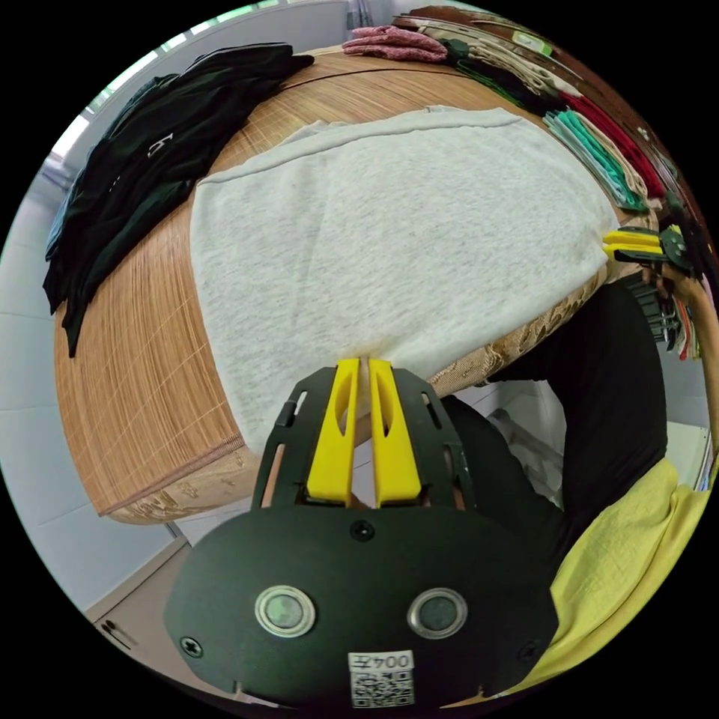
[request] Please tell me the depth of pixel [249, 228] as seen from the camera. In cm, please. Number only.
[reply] 21.5
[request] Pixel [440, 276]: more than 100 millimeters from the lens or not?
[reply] yes
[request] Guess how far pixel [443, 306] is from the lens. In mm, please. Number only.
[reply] 214
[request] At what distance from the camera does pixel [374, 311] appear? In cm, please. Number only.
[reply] 22.1
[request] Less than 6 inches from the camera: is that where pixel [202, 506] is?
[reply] no
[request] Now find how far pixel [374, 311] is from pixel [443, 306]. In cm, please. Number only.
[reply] 7.5
